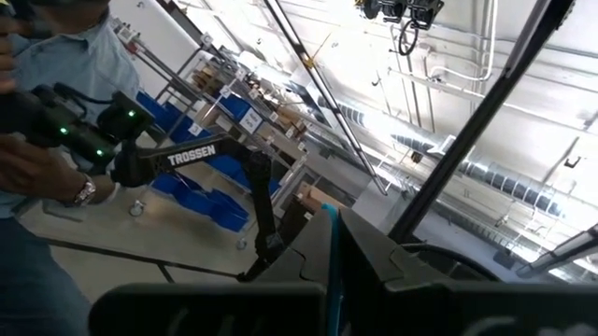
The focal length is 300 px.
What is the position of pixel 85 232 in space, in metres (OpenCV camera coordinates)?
(-1.472, 0.433, 2.040)

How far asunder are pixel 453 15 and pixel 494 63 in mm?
596

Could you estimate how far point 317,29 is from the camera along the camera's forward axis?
3677mm

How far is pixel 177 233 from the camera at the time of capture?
9.476ft

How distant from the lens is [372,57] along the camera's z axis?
3479 millimetres

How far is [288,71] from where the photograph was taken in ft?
14.269

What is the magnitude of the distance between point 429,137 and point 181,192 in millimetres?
2967

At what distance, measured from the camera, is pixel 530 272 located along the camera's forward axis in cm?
391.7

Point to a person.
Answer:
(37,173)

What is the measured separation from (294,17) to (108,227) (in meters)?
3.080

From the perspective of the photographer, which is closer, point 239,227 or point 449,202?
point 239,227

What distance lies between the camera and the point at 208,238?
10.710 ft

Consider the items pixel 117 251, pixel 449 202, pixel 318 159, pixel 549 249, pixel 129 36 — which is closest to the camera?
pixel 117 251

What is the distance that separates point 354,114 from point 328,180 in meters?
1.208

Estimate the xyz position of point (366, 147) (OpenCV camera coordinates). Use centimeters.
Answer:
(101.6, -33.4, 473.6)

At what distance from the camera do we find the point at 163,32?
11.643ft

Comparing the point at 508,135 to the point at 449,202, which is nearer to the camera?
the point at 508,135

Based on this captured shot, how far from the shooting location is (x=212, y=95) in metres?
2.831
